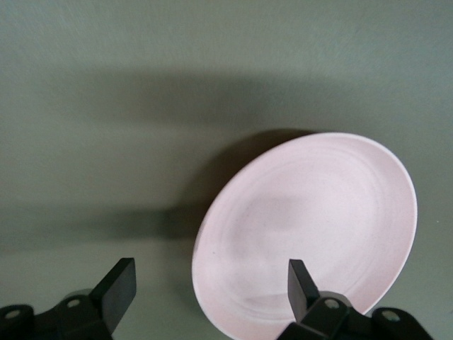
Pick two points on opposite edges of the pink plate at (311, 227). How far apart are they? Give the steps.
True size ≈ 19.6 cm
Edge pixels: (192, 265), (416, 201)
Size in the image = √((416 − 192)² + (265 − 201)²) = 233 px
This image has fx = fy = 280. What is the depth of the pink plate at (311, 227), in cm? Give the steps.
Depth = focal length × true size ÷ size in the image = 280 × 19.6 ÷ 233 = 23.6 cm
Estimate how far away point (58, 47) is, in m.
0.155
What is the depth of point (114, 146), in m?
0.182
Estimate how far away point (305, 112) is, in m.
0.213
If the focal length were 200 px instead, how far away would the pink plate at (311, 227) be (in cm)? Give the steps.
Depth = focal length × true size ÷ size in the image = 200 × 19.6 ÷ 233 = 16.8 cm
